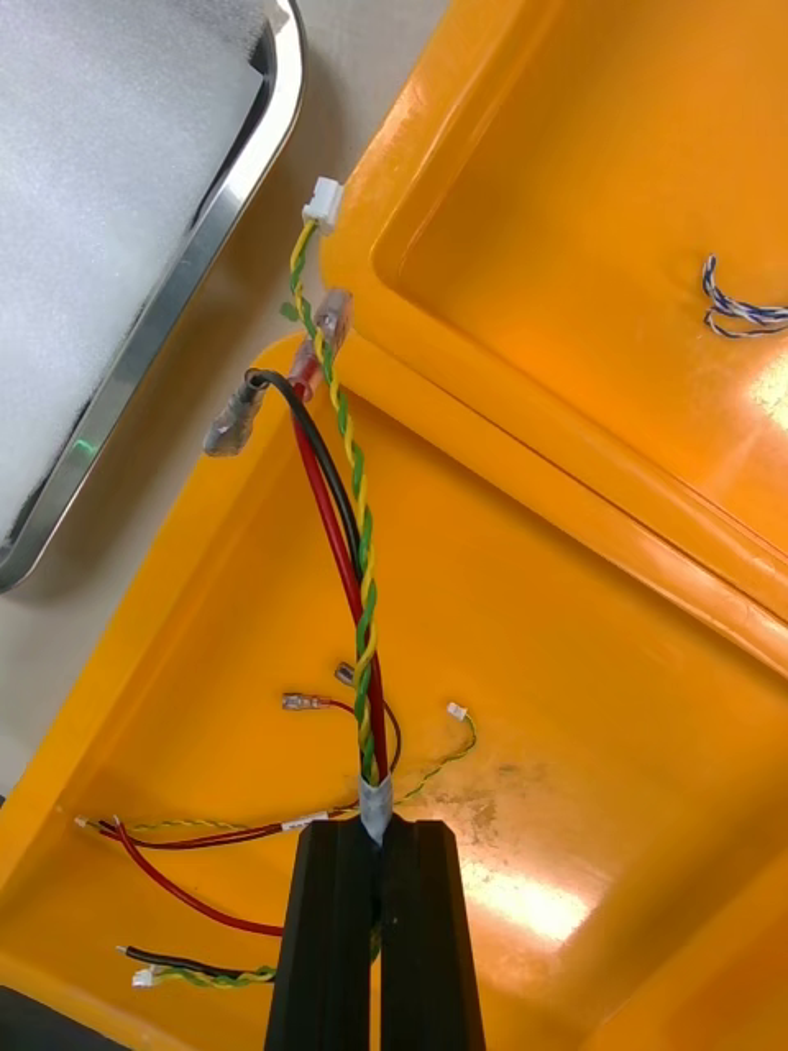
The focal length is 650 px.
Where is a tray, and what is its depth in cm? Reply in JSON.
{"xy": [279, 56], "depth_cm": 20.0}
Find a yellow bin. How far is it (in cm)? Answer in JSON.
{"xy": [542, 414], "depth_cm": 19.4}
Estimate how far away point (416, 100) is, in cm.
17.2
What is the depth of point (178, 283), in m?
0.221
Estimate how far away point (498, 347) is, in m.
0.251
